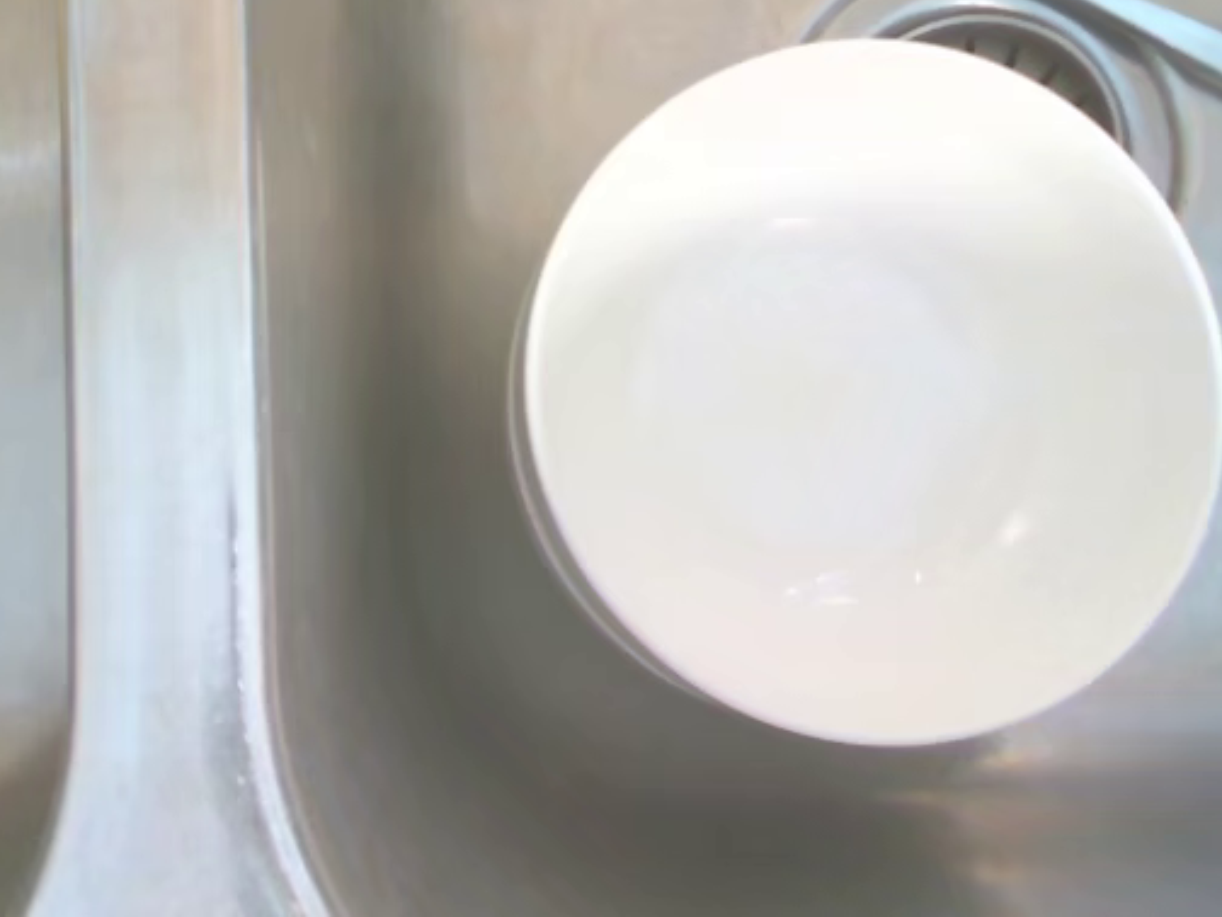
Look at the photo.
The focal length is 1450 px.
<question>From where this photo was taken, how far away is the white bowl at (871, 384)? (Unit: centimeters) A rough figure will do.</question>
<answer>34</answer>
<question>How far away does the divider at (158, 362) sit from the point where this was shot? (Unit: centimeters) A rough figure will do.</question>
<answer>23</answer>
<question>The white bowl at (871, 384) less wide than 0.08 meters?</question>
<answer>no</answer>
